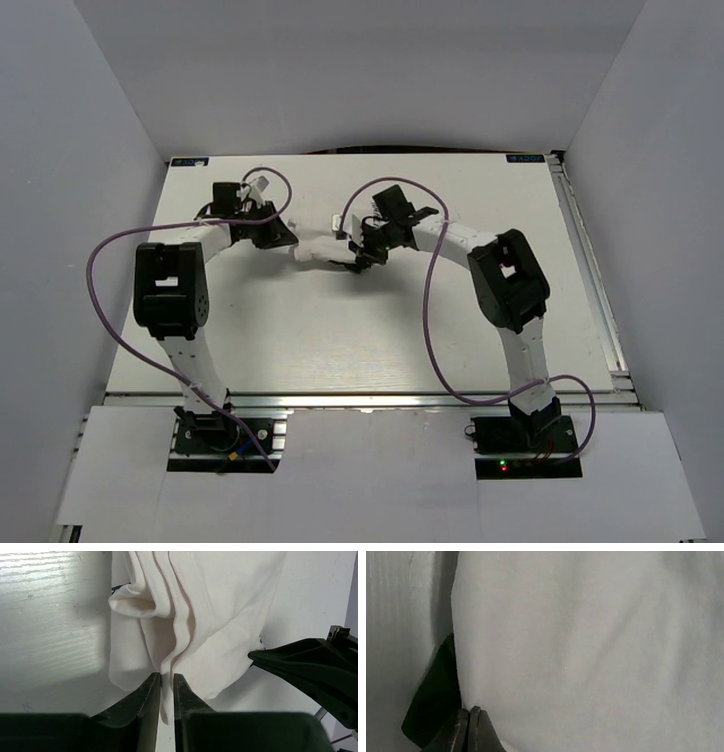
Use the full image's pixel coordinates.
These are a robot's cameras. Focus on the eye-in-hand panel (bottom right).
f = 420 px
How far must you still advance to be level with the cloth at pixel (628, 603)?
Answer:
Approximately 52 mm.
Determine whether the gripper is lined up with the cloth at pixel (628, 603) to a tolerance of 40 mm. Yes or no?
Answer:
No.
